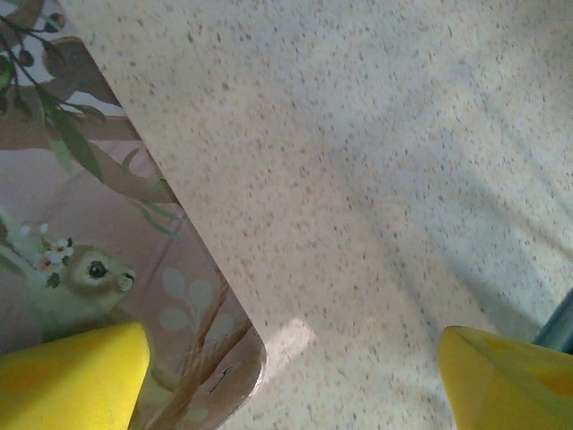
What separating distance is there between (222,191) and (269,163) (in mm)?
33

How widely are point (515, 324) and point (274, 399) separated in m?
0.21

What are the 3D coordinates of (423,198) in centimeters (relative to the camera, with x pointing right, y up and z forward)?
(9.8, 1.2, 24.9)

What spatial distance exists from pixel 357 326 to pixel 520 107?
241 mm

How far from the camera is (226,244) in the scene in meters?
0.19

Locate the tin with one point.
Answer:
(89, 251)

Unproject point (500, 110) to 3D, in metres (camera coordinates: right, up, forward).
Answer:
(0.179, 0.087, 0.288)

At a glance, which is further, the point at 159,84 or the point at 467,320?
the point at 467,320

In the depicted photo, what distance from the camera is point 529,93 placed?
0.31 m

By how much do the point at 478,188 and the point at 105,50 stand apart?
269 mm

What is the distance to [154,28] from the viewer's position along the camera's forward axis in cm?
18.3

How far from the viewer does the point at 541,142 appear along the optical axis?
1.011ft

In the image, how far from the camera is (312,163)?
216 mm

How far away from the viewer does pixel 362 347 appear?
22.2cm

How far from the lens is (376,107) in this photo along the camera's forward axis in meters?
0.24

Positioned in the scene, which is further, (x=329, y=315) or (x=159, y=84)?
(x=329, y=315)

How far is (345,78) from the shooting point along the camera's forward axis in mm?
229

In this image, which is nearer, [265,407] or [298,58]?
[265,407]
